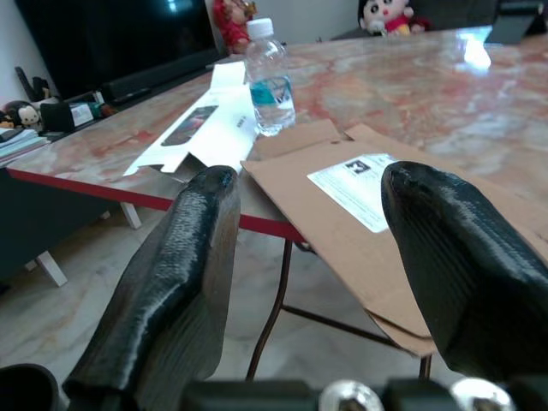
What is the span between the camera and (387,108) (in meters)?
0.48

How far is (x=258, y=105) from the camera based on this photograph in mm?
440

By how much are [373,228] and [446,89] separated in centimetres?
36.9

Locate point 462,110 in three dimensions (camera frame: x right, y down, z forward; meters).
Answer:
(0.240, -0.112, 0.432)

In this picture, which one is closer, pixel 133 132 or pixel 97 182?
pixel 97 182

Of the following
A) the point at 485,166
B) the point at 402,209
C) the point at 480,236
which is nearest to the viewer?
the point at 480,236

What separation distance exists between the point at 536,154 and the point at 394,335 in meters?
0.26

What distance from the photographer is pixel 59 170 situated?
50.4cm

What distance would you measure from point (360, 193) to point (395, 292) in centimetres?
10.6

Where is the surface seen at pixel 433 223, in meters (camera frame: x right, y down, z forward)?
(0.033, 0.005, 0.069)

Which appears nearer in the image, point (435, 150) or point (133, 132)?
point (435, 150)

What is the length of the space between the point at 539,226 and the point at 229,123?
34.3 cm

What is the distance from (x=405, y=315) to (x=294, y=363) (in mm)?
856

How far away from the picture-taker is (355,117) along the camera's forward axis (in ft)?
1.53

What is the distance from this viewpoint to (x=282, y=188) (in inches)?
12.22

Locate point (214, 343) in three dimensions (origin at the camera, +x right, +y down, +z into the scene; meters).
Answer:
(-0.011, 0.029, 0.069)

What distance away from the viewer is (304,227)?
0.848ft

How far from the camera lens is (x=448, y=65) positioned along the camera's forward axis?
2.032 feet

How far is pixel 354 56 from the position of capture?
0.81 m

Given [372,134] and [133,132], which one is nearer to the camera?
[372,134]

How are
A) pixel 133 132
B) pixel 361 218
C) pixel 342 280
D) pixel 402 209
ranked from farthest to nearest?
pixel 133 132
pixel 361 218
pixel 342 280
pixel 402 209

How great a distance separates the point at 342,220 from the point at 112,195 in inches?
11.45

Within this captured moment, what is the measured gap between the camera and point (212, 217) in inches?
2.60
